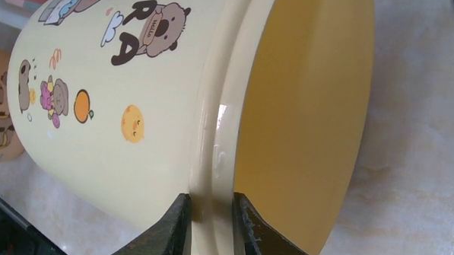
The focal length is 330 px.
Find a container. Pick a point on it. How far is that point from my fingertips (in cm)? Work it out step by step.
Where the fingertips would meet: pixel (215, 199), depth ≈ 14.9 cm
Container: pixel (195, 69), depth ≈ 13.9 cm
Forward = object depth - fingertip depth = 13.9 - 14.9 = -1.0 cm
Right of the fingertips ≈ -0.8 cm
Down from the fingertips ≈ -5.6 cm
Distance = sqrt(forward^2 + right^2 + down^2) = sqrt((-1.0)^2 + (-0.8)^2 + (-5.6)^2) = 5.7 cm
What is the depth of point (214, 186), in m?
0.137
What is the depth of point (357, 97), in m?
0.279
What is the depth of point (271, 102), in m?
0.250
